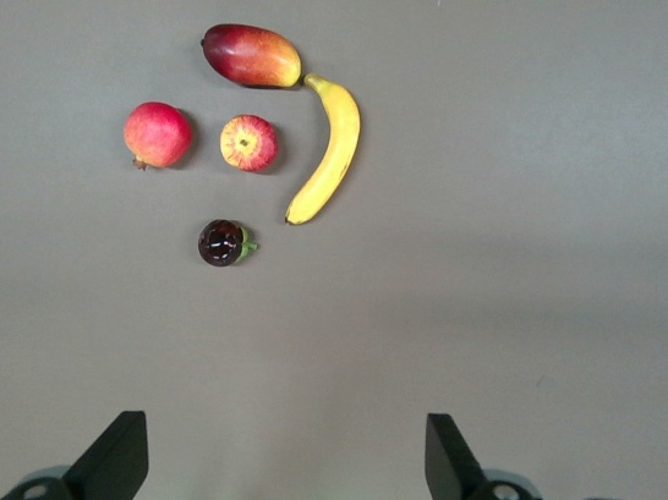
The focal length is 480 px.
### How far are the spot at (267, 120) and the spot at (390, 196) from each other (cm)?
18.9 centimetres.

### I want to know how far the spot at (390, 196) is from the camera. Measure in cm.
63.9 centimetres.

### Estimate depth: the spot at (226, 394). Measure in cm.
68.6 centimetres.

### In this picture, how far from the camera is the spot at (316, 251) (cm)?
65.1 centimetres.

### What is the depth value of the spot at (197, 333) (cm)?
67.1 centimetres.

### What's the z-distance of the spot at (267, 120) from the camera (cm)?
57.9 centimetres.

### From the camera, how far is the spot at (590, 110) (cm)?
62.1 centimetres.

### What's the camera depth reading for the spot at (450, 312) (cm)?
66.5 centimetres.

